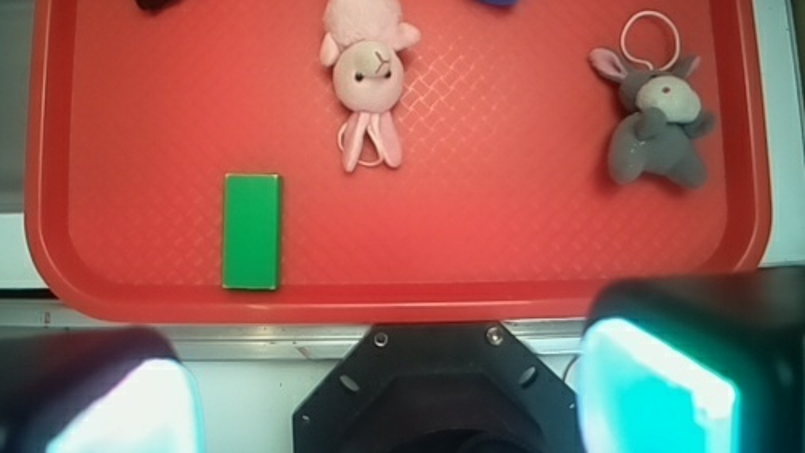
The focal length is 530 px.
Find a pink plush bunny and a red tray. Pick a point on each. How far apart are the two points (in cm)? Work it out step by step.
Pink plush bunny: pixel (367, 61), depth: about 28.0 cm
Red tray: pixel (68, 71), depth: about 29.5 cm
Gap across the image: about 17.3 cm
Depth gap = 29.5 - 28.0 = 1.5 cm
Distance = sqrt(gap across the image^2 + depth gap^2) = sqrt(17.3^2 + 1.5^2) = 17.4 cm
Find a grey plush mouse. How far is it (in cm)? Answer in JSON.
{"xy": [655, 117], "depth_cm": 27.0}
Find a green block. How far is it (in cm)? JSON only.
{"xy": [253, 231], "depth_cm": 28.2}
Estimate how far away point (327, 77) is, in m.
0.299
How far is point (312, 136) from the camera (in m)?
0.296
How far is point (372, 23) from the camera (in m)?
0.285
